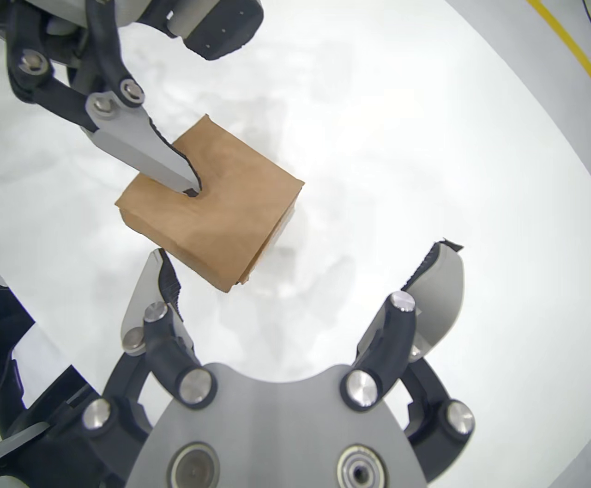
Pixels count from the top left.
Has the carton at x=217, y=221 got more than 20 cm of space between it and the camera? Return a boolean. False
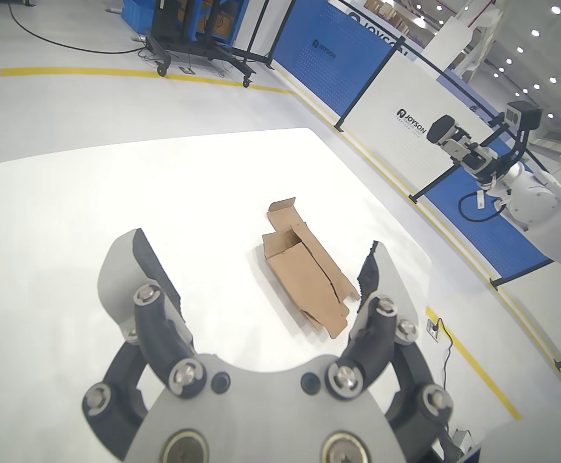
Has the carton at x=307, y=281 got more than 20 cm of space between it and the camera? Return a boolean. True
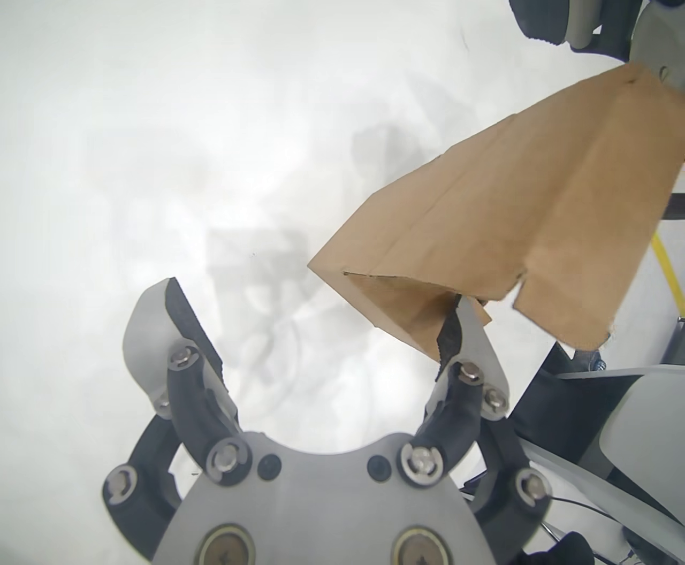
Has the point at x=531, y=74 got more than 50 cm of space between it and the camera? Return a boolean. False
